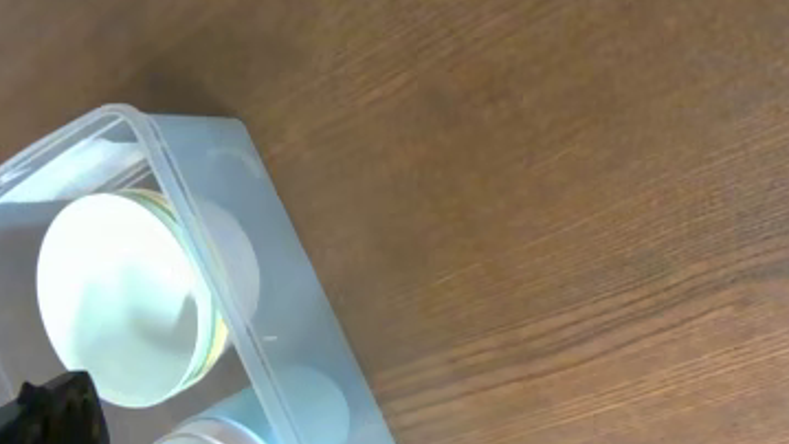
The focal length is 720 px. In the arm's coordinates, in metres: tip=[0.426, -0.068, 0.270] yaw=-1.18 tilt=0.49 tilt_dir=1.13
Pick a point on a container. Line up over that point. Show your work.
Container: pixel (185, 159)
Spot straight below the gripper: (641, 182)
Gap right in the image ≈ -0.217 m
Gap up in the image ≈ 0.011 m
Image right, in the arm's axes = (cos(yaw), sin(yaw)) = (cos(-1.18), sin(-1.18)) = (0.381, -0.925)
Image up, in the arm's axes = (-sin(yaw), cos(yaw)) = (0.925, 0.381)
Move = gap right × image right + gap up × image up = -0.217 × (0.381, -0.925) + 0.011 × (0.925, 0.381) = (-0.073, 0.205) m
Goal = tip + move = (0.426, -0.068) + (-0.073, 0.205) = (0.353, 0.137) m
Length of the move = √((-0.073)² + 0.205²) = 0.218 m
Lined up to begin with (within 0.02 m)? 0.218 ≥ 0.02, so no
